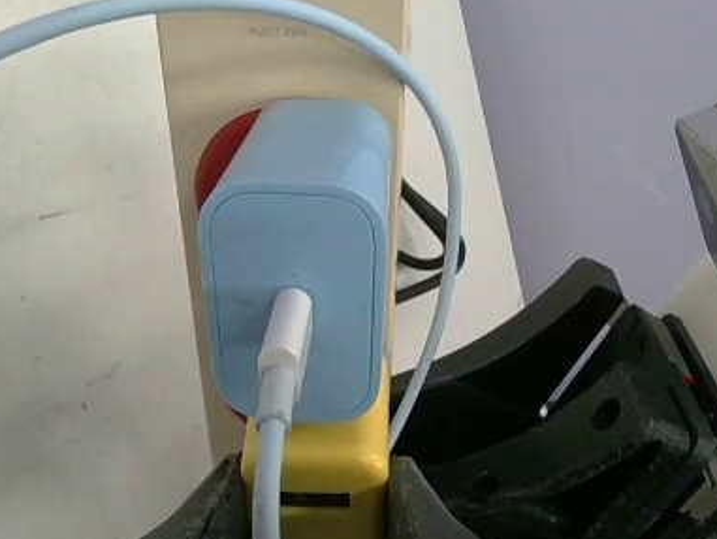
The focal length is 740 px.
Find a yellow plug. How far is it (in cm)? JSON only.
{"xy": [337, 462], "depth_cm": 12.5}
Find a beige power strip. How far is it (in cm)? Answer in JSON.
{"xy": [228, 63], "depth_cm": 12.6}
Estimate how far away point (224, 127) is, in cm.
13.0
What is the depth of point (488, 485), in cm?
16.8
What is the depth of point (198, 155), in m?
0.13
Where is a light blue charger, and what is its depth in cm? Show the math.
Position in the image: (296, 217)
Endpoints: (201, 258), (387, 262)
Size in the image = √((387 - 201)² + (262 - 258)²) = 186 px
Physical size ≈ 2.7 cm
Distance = focal length · physical size / size in the image = 740 · 2.7 / 186 = 10.7 cm
